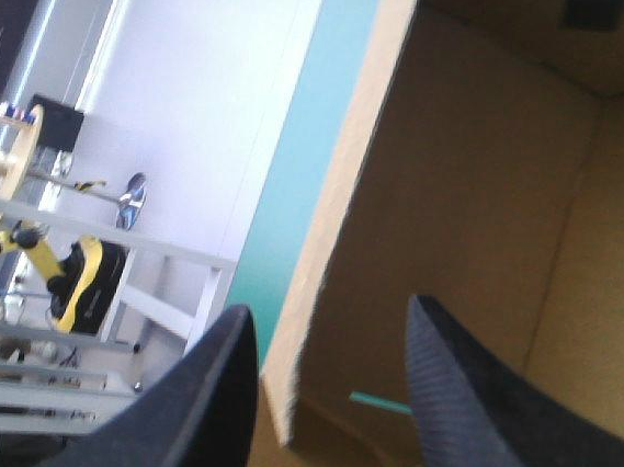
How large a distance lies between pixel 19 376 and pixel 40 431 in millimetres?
924

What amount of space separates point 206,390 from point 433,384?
1.53 inches

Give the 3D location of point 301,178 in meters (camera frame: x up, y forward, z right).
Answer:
(0.073, 0.709, -0.014)

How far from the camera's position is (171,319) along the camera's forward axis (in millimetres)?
3391

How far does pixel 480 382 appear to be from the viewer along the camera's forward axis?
8.3 cm

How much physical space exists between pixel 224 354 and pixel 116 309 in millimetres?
4235

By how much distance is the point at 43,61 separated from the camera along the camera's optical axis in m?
4.467

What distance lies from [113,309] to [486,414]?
14.010 ft

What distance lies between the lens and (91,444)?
0.235 feet

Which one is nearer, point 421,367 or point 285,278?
point 421,367

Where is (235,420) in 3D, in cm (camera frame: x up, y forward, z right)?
(-3.3, 10.0, -1.4)

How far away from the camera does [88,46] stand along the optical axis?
4642 millimetres

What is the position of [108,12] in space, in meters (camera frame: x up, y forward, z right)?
(1.934, 4.700, -1.779)

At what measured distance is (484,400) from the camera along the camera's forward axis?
78mm

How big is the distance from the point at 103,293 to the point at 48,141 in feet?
4.931

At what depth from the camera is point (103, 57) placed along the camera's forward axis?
4.729 meters

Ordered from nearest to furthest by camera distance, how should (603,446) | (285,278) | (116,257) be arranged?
(603,446) → (285,278) → (116,257)

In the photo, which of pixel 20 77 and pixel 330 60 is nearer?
pixel 330 60

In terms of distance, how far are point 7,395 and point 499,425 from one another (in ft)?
9.242

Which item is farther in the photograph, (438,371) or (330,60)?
(330,60)

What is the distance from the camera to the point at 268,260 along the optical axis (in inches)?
28.32

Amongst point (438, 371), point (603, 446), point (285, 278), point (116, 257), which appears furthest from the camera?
point (116, 257)

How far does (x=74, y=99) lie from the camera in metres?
4.646
